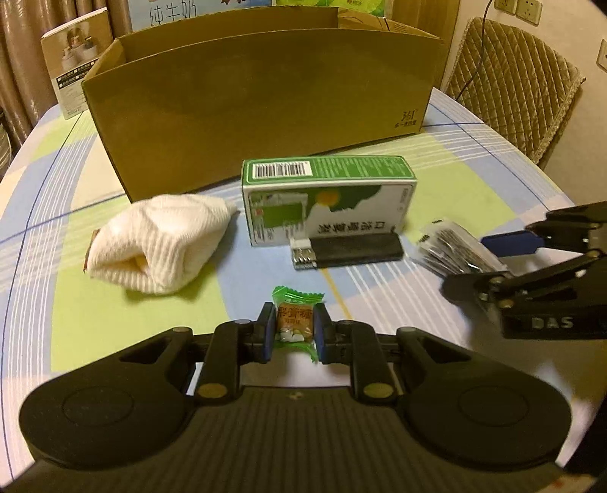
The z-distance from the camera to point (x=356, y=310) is 7 in.
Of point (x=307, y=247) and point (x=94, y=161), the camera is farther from point (x=94, y=161).
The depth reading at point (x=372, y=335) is 4 in.
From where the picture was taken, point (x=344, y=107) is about 9 in away.
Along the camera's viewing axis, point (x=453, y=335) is 6 in out.
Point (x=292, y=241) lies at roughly 8 in from the camera.
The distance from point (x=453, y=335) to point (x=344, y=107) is 8 in.
